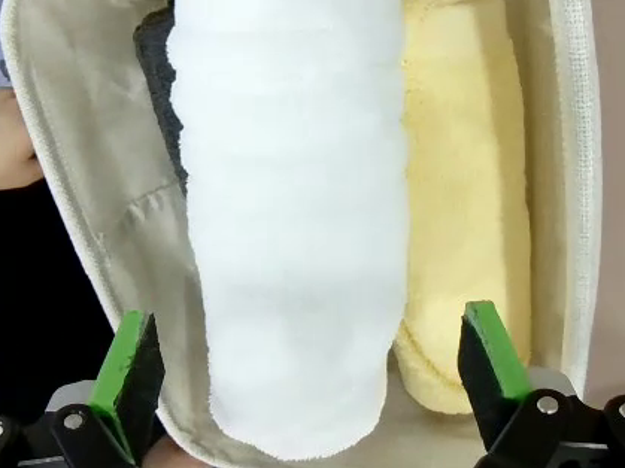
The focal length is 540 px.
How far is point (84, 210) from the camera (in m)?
0.25
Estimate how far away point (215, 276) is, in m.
0.16
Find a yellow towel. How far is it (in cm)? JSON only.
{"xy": [470, 243], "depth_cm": 22.4}
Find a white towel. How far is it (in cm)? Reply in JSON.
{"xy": [284, 45], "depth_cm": 14.4}
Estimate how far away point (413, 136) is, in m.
0.21
